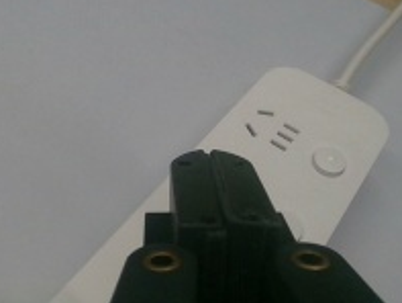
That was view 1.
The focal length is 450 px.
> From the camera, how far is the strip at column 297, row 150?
7.9 in.
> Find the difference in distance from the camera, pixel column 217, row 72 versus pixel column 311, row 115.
2.2 in.
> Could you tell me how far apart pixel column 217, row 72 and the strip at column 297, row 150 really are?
3.6 in.
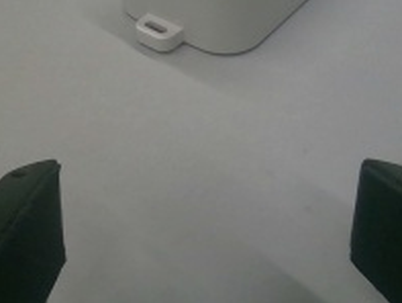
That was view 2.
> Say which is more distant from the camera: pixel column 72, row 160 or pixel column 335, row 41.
Pixel column 335, row 41.
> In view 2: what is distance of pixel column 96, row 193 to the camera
5.3 in.
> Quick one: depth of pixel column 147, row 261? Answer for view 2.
4.8 in.
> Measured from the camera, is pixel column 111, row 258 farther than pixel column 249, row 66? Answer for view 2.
No.
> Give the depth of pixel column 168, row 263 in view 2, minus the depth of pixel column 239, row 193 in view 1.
1.3 in.
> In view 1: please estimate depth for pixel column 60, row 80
9.9 in.
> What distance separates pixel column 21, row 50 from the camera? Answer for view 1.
10.3 in.
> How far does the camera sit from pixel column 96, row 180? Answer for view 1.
8.4 in.
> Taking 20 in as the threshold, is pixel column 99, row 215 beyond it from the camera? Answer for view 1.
No.
